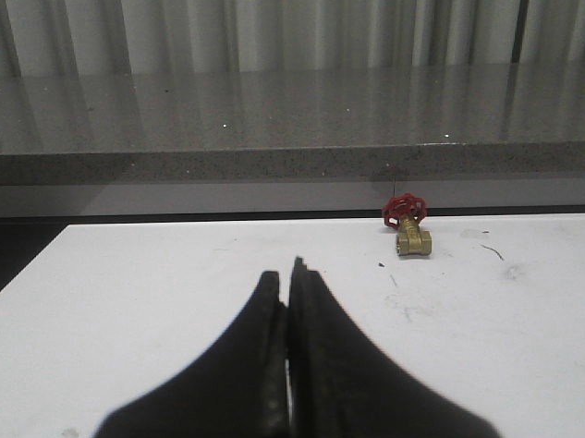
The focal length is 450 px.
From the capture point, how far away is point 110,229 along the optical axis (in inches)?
22.42

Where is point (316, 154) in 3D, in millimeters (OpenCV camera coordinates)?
(29, -77, 538)

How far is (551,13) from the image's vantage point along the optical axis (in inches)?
41.76

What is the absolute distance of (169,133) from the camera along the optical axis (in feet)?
2.009

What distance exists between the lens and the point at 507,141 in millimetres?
525

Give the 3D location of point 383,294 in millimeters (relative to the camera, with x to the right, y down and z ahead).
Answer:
(85, 70, 429)

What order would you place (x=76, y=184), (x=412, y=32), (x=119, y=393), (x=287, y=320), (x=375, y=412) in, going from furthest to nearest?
(x=412, y=32)
(x=76, y=184)
(x=119, y=393)
(x=287, y=320)
(x=375, y=412)

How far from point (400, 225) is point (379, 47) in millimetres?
723

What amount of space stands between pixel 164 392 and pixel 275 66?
115.7 centimetres

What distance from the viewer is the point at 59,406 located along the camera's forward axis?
1.066 feet

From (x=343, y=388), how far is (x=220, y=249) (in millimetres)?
452

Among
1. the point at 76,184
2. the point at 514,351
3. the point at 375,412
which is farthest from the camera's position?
the point at 76,184

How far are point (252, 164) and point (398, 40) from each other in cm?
73.7

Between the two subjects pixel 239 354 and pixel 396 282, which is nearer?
pixel 239 354

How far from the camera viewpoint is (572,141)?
1.703ft

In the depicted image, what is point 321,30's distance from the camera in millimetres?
1071

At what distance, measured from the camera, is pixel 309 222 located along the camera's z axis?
1.863ft

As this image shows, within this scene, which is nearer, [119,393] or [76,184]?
[119,393]

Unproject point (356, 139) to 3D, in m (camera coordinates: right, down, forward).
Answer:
(0.079, -0.099, 0.558)

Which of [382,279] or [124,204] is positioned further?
[124,204]

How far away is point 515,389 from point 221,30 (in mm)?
1043

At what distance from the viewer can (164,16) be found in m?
1.076

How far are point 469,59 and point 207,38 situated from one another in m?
0.651
